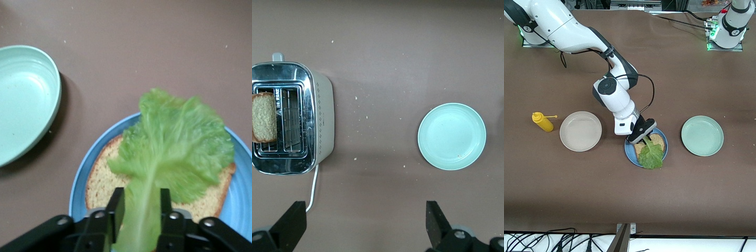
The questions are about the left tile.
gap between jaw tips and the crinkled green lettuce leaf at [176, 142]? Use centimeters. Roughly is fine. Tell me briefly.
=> 6 cm from the fingertips.
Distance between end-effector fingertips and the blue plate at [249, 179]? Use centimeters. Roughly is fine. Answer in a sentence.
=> The fingertips are 11 cm from the blue plate at [249, 179].
